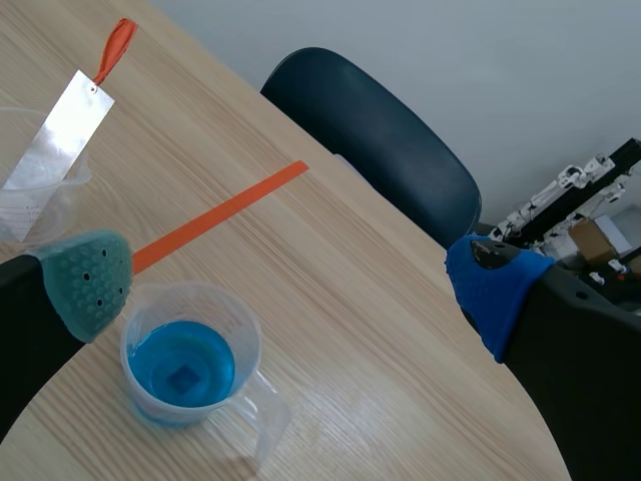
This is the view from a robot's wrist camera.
Query: Report the depth value at the point at x=625, y=402. In millimeters, please. Leave out the unit.
Result: 64
Query: Which is nearer to us in this shot, the point at x=404, y=191 or the point at x=496, y=380?
Result: point at x=496, y=380
Query: From where this photo was taken, how far away is the point at x=614, y=278, in millimeters? Leave out the unit.
Result: 1653
